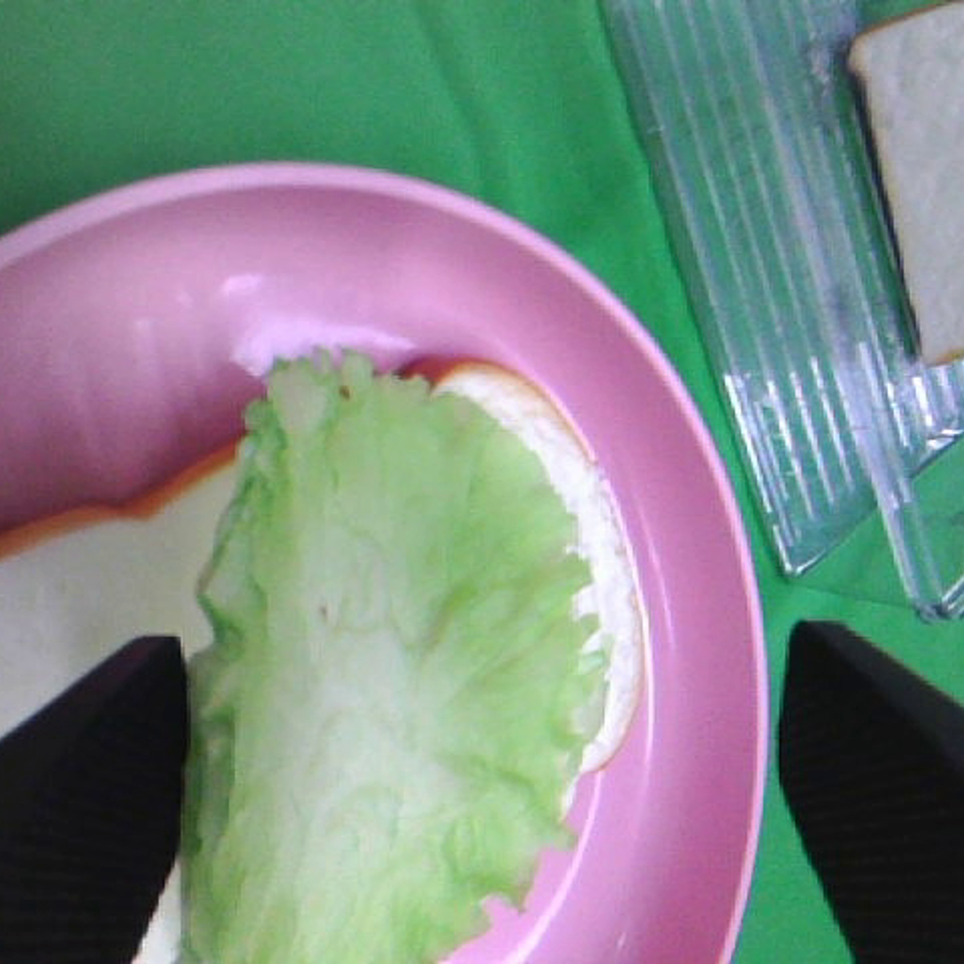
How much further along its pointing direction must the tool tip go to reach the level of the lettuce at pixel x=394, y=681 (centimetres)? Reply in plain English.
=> Along the tool axis, the lettuce at pixel x=394, y=681 sits beyond the tool tip by 4.6 cm.
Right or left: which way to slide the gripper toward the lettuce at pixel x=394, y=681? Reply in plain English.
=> The lettuce at pixel x=394, y=681 lies to the gripper's left.
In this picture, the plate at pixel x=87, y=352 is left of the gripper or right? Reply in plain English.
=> With respect to the fingers, the plate at pixel x=87, y=352 is located on the left.
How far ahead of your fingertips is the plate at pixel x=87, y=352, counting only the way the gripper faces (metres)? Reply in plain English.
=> The approach-axis offset between the TCP and the plate at pixel x=87, y=352 is 0.059 m.
